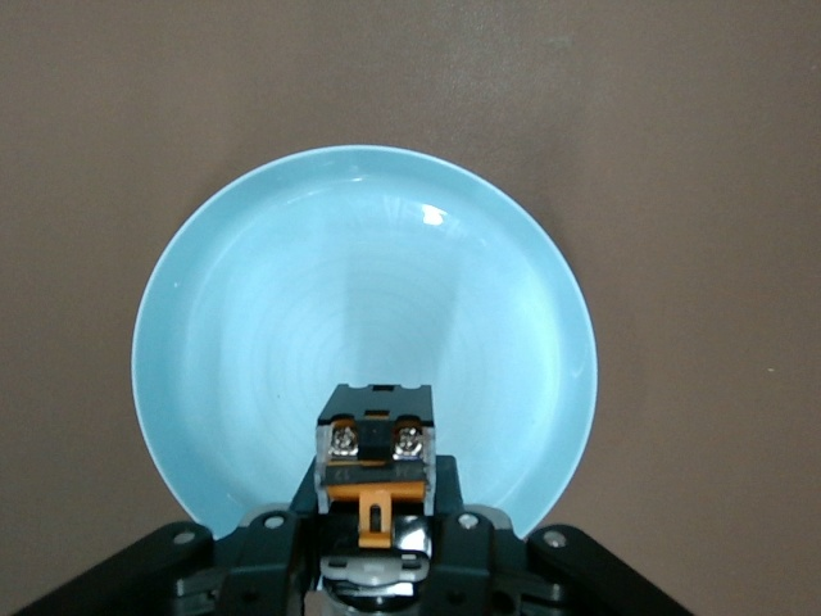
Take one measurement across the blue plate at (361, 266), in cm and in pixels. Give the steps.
Real span ≈ 18.1 cm
Edge pixels: (133, 341), (593, 340)
Span in the image = sqrt((593 - 133)^2 + (341 - 340)^2) = 460 px
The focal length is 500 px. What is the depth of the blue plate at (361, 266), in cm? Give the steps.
Distance = focal length * real span / span in the image = 500 * 18.1 / 460 = 19.7 cm
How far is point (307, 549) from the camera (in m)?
0.12
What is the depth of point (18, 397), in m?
0.22
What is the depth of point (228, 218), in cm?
19.3
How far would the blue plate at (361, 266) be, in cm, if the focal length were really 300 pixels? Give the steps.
Distance = focal length * real span / span in the image = 300 * 18.1 / 460 = 11.8 cm
